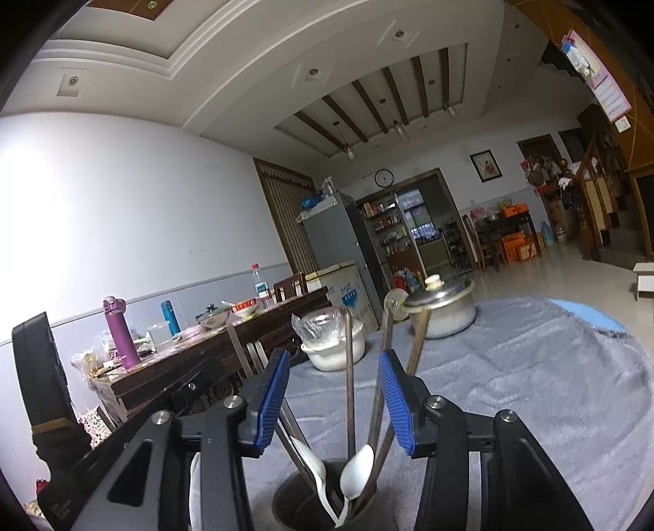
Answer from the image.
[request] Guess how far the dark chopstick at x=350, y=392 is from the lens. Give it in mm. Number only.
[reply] 186
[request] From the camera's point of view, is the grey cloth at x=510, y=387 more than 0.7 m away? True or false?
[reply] false
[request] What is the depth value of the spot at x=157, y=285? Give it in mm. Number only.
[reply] 1374
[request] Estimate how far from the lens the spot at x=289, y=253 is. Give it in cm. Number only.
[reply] 291.1
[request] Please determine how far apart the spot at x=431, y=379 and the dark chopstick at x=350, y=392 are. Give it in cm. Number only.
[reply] 29.4
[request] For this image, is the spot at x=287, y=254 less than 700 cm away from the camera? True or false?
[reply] true
